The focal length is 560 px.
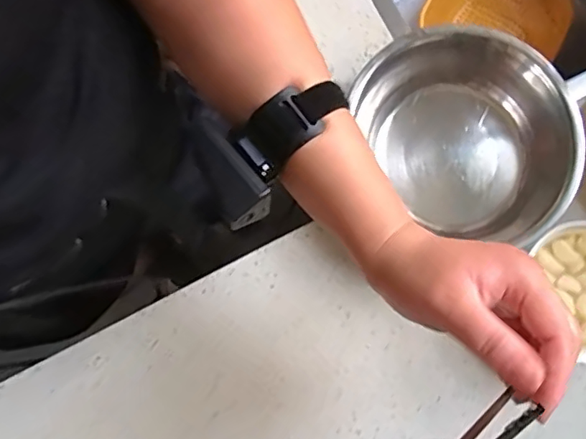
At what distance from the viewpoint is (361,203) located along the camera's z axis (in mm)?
353

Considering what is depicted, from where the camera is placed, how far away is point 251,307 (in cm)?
59.7

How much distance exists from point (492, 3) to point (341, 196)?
0.636m

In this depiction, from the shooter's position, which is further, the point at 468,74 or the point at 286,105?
the point at 468,74

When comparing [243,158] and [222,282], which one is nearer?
[243,158]

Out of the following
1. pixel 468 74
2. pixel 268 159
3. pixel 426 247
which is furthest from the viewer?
pixel 468 74

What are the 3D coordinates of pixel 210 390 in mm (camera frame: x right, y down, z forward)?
(-76, 167, 601)

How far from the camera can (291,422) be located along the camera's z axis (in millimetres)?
575

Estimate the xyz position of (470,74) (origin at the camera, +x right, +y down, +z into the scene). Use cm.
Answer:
(18.7, -15.5, 56.5)

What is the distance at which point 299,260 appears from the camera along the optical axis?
594mm

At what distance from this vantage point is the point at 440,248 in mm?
331

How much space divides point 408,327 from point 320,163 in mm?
285

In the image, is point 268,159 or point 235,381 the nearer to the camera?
point 268,159

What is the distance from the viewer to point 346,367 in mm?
574

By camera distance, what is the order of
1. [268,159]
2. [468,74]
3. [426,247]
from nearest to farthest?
[426,247] < [268,159] < [468,74]

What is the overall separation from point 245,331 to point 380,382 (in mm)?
146

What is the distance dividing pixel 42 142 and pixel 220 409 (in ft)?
1.159

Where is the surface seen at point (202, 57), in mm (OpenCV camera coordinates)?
(-54, -101, 361)

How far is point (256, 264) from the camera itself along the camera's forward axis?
597 mm

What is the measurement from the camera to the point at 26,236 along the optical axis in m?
0.359

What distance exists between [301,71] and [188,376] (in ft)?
1.195

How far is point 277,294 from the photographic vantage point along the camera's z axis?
593 millimetres

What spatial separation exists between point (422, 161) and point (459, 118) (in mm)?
64
